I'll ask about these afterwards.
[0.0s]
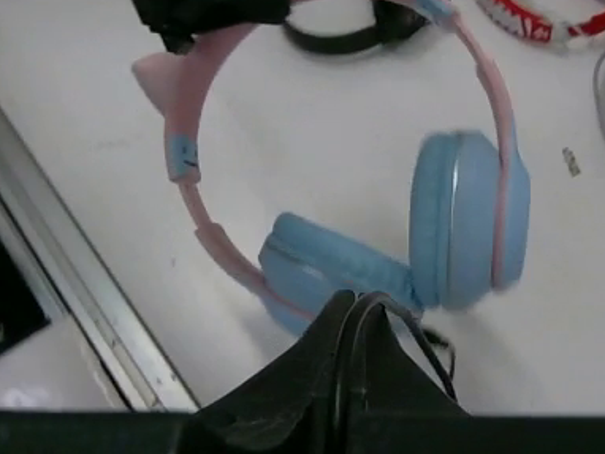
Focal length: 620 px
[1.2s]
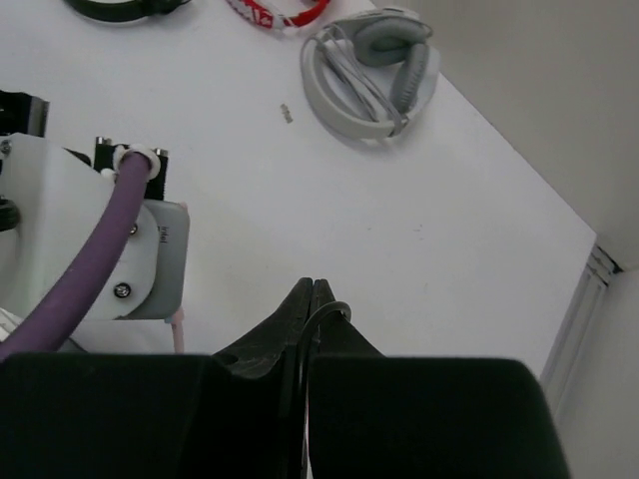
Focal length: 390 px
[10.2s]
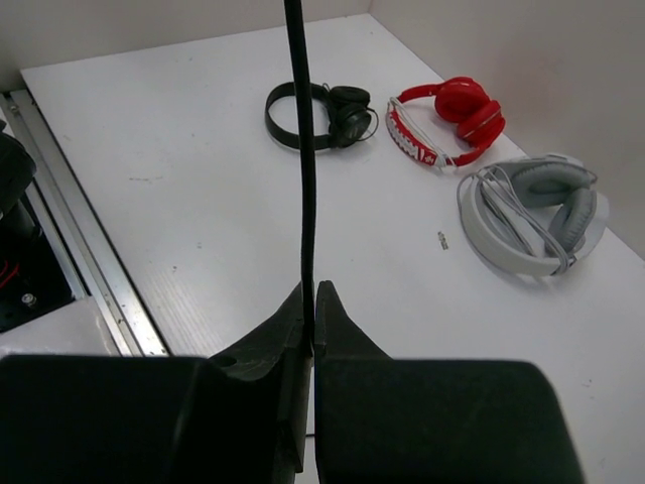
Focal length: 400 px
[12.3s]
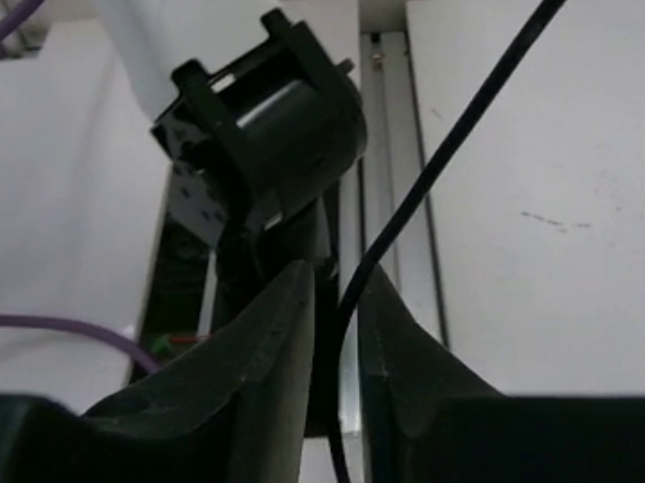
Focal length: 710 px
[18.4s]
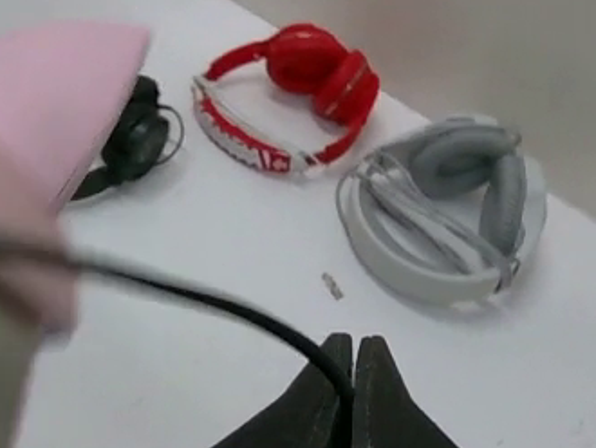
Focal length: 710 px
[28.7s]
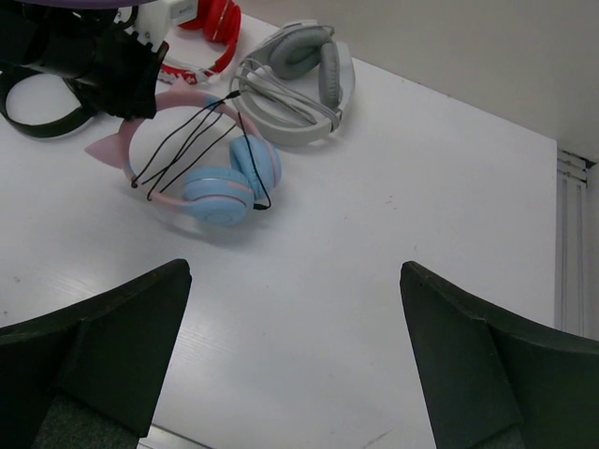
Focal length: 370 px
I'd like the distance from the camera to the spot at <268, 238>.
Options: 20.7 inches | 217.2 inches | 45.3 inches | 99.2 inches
20.7 inches
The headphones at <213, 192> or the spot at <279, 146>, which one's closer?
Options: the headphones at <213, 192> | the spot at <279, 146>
the headphones at <213, 192>
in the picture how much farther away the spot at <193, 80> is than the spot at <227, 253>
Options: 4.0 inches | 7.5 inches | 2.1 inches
4.0 inches
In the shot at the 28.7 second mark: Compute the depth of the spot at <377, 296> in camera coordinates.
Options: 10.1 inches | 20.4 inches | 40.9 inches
20.4 inches
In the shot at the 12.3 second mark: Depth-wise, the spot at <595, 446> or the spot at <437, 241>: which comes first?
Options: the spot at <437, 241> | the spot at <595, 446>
the spot at <595, 446>
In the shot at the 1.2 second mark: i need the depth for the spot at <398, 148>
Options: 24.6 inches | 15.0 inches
24.6 inches
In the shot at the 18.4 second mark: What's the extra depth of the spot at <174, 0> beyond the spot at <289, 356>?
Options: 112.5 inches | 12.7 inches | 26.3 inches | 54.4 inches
12.7 inches
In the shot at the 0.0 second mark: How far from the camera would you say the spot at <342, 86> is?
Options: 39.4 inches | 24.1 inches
24.1 inches
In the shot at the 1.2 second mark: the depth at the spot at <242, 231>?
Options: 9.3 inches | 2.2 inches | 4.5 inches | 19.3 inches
19.3 inches
